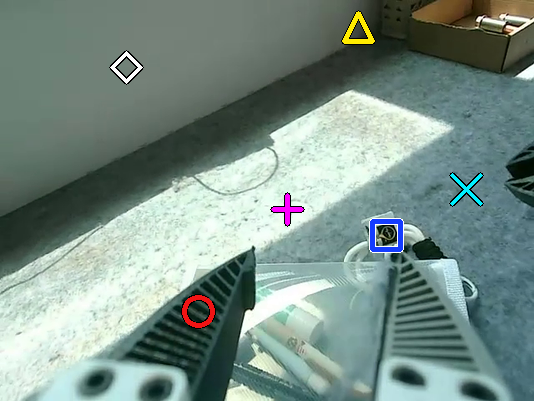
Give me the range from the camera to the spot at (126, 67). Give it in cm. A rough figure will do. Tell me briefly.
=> Approximately 47 cm.
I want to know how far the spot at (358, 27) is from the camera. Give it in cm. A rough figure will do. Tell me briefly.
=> Approximately 64 cm.
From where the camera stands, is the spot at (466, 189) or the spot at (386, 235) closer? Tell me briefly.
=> Going with the spot at (386, 235).
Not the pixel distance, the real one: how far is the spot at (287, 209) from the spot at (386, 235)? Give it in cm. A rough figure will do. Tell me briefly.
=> ~12 cm
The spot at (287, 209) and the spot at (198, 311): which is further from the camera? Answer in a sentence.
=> It's the spot at (287, 209).
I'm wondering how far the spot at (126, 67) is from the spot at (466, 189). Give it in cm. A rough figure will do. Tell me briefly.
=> Estimated: 41 cm.
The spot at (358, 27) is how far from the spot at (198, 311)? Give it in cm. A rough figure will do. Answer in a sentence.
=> That's roughly 65 cm.
